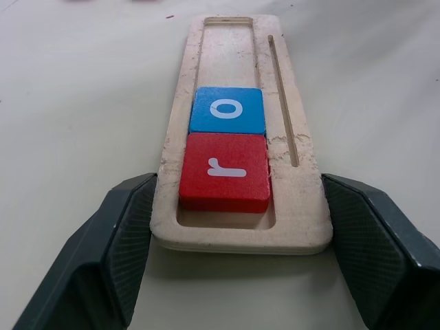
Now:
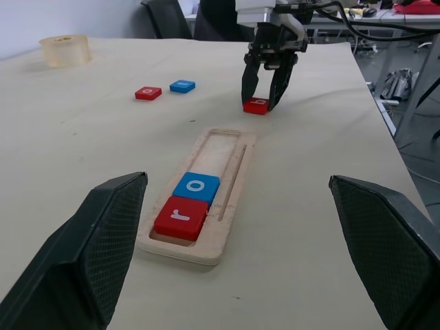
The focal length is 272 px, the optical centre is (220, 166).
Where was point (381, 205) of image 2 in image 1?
on the gripper
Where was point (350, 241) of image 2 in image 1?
on the gripper
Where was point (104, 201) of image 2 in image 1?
on the gripper
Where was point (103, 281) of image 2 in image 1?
on the gripper
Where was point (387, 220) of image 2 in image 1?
on the gripper
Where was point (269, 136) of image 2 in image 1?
[298, 18]
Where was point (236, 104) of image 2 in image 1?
out of view
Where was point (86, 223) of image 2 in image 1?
on the gripper
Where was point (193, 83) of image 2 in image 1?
out of view
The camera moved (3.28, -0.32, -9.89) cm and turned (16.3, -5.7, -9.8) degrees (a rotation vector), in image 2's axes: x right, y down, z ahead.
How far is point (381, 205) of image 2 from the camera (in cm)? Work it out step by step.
In image 1: it moves with the camera, so can't triangulate
Depth ≈ 7.3 cm
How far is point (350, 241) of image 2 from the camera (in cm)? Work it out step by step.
In image 1: it moves with the camera, so can't triangulate
Depth ≈ 9.1 cm
